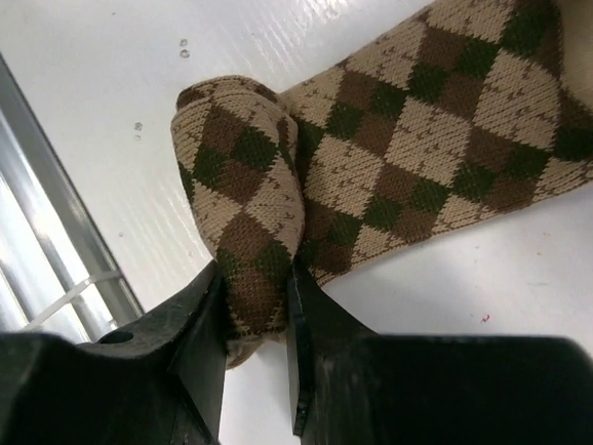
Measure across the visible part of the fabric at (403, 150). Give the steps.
Physical span ≈ 12.9 cm
Endpoints: (199, 231), (566, 86)
Span in pixels = sqrt((566 - 199)^2 + (231 - 86)^2) = 395 px
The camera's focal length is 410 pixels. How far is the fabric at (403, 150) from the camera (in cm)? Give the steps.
Distance = focal length * physical span / span in pixels = 410 * 12.9 / 395 = 13.4 cm
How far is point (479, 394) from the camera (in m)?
0.03
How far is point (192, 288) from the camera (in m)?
0.11
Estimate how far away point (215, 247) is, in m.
0.12
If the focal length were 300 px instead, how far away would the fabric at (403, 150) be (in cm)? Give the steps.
Distance = focal length * physical span / span in pixels = 300 * 12.9 / 395 = 9.8 cm
